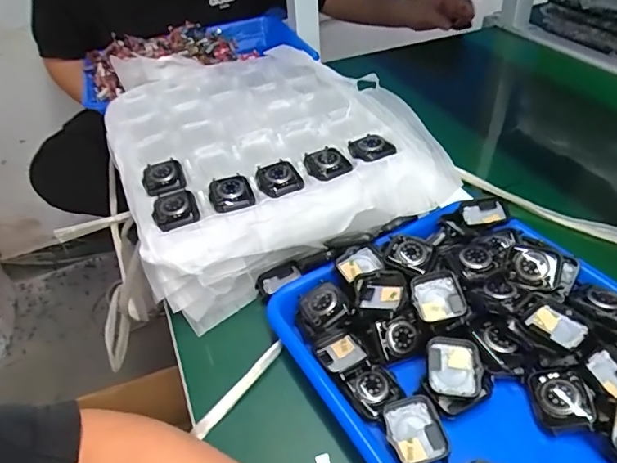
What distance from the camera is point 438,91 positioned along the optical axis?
3.179 feet

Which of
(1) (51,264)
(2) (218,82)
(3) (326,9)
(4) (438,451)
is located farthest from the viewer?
(1) (51,264)

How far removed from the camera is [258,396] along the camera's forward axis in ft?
1.191

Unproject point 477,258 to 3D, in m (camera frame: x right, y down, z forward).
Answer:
(0.139, 0.022, 0.388)

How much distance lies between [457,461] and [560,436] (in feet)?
0.236

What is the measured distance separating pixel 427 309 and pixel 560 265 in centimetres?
11.3

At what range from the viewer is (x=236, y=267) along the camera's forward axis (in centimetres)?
41.0

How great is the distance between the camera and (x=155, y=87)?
2.036ft

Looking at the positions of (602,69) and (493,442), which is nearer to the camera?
(493,442)

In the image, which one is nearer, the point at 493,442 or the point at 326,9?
the point at 493,442

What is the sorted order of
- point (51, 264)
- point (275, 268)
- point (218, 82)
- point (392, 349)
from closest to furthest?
point (392, 349) < point (275, 268) < point (218, 82) < point (51, 264)

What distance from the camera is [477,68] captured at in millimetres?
950

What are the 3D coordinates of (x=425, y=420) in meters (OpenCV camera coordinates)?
(0.082, 0.131, 0.328)

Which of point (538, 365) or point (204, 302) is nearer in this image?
point (538, 365)

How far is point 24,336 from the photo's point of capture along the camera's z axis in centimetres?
139.9

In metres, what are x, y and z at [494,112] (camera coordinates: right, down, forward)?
(0.384, -0.246, 0.973)

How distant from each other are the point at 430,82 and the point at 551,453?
798mm

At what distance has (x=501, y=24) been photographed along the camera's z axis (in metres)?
0.910

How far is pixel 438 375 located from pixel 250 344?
175 mm

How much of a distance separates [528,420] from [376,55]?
0.751 metres

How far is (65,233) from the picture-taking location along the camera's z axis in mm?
514

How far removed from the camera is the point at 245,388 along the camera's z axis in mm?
362

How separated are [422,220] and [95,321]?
1.214m
